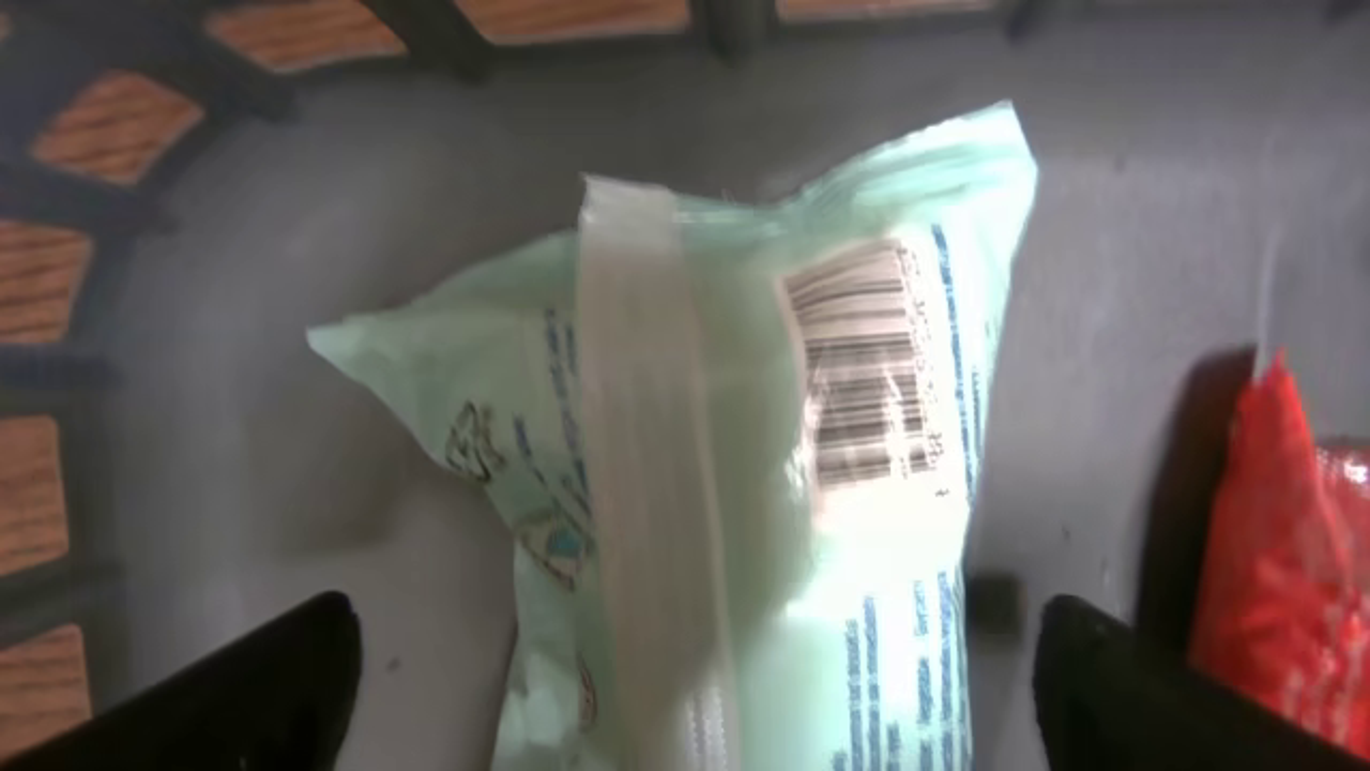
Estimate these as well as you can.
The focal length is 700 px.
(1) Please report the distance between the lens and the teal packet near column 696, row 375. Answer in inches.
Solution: About 2.6in.
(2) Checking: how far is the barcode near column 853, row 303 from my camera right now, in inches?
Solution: About 2.6in.
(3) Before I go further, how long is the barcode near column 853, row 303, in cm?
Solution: About 2.2cm.
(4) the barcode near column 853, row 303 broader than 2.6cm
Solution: No.
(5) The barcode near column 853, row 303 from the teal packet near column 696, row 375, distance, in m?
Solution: About 0.016m.
